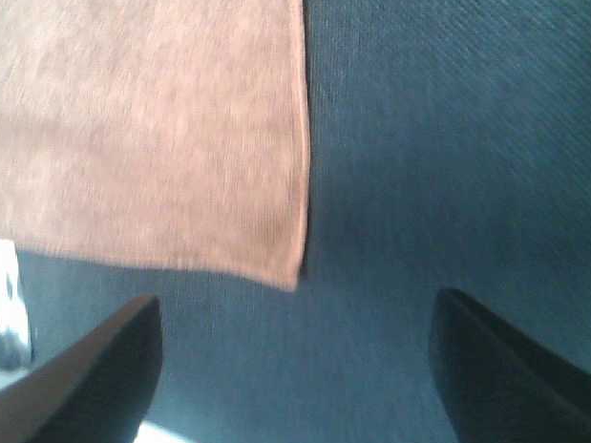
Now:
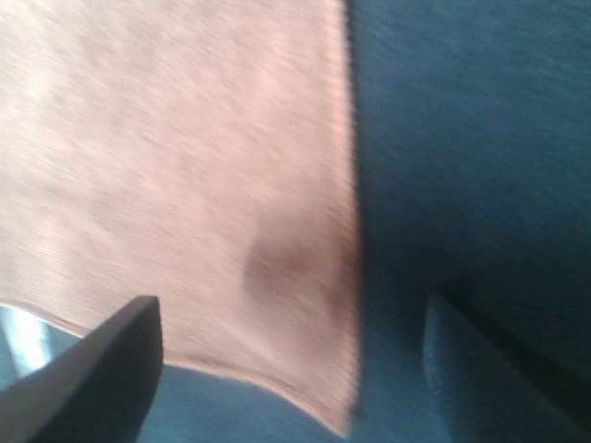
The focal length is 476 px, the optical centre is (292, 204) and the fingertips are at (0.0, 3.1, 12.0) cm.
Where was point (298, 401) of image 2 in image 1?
[258, 274]
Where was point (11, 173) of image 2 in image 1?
[9, 113]
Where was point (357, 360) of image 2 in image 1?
[304, 231]
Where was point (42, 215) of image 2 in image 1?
[38, 147]
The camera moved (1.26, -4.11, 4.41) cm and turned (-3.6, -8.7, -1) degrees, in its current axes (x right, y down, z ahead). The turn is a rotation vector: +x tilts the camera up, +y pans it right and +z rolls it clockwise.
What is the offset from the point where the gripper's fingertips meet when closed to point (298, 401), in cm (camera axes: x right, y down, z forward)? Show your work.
Same point in image 1: (258, 274)
Lens distortion: small
With the camera's turn undone = (258, 274) rotated by (3.6, 8.7, 1) degrees = (329, 244)
Shift in y = 244 - 401 = -157 px
Pixels from centre = 244 - 204 = 40 px
Depth = (focal length × move down - pixels from centre × move ahead) / shift = (476 × (-4.11) - 40 × 4.41) / (-157) = (-1956.36 - 176.4) / (-157) = -2132.76 / (-157) = 13.6 cm
Right of the camera = (x - centre x) × depth / focal length = (298 - 292) × 13.6 / 476 = 0.2 cm
Down from the camera = (y - centre y) × depth / focal length = (401 - 204) × 13.6 / 476 = 5.6 cm
Offset = (right, down, depth) - fingertips = (0.2, 5.6, 13.6) - (0.0, 3.1, 12.0) = (0.2, 2.5, 1.6) cm
Would closing now pinch that exact spot? no
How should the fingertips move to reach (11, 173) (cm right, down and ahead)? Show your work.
Same point in image 1: (9, 113)
Lens distortion: small
With the camera's turn undone = (9, 113) rotated by (3.6, 8.7, 1) degrees = (98, 85)
Shift in y = 85 - 173 = -88 px
Pixels from centre = 85 - 204 = -119 px
Depth = (focal length × move down - pixels from centre × move ahead) / shift = (476 × (-4.11) - (-119) × 4.41) / (-88) = (-1956.36 - (-524.79)) / (-88) = -1431.57 / (-88) = 16.3 cm
Right of the camera ≈ -9.4 cm
Down from the camera ≈ -1.0 cm
Offset = (right, down, depth) - fingertips = (-9.4, -1.0, 16.3) - (0.0, 3.1, 12.0) = (-9.4, -4.1, 4.3) cm
Would closing now pinch that exact spot? no
